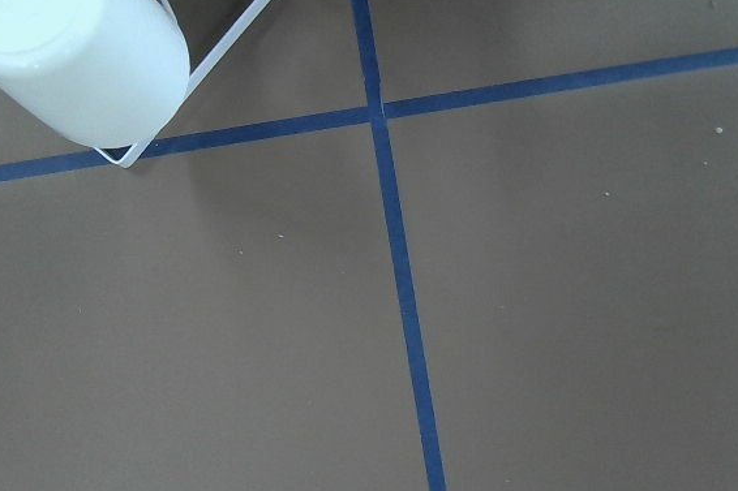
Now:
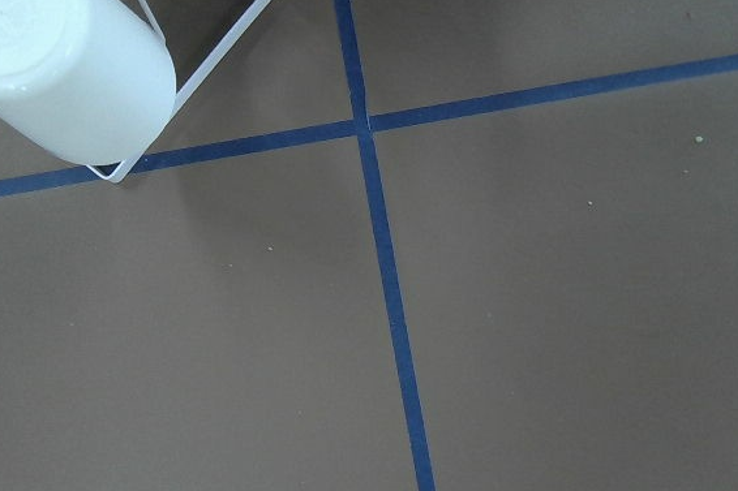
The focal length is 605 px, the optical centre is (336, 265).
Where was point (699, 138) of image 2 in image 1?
[719, 129]
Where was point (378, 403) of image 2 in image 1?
[388, 394]
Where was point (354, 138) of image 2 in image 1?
[367, 125]
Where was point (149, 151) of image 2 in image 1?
[160, 135]
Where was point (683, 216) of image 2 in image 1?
[702, 209]
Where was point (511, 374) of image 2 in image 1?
[524, 367]
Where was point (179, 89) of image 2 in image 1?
[191, 73]
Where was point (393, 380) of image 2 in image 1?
[403, 372]
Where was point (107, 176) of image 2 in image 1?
[117, 160]
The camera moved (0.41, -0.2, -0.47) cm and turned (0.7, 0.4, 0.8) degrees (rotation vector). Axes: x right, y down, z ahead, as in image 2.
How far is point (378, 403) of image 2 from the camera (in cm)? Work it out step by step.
Match in image 1: (388, 394)
Lens distortion: small
Without the rotation = (388, 394) rotated by (-0.7, -0.4, -0.8) degrees = (386, 401)
Disparity in x = 386 - 378 = 8 px, too small to triangulate
Estimated depth ≈ 36.2 cm
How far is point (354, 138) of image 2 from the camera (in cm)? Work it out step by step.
Match in image 1: (367, 125)
Lens distortion: small
Without the rotation = (367, 125) rotated by (-0.7, -0.4, -0.8) degrees = (361, 132)
Disparity in x = 361 - 354 = 7 px, too small to triangulate
Estimated depth ≈ 36.4 cm
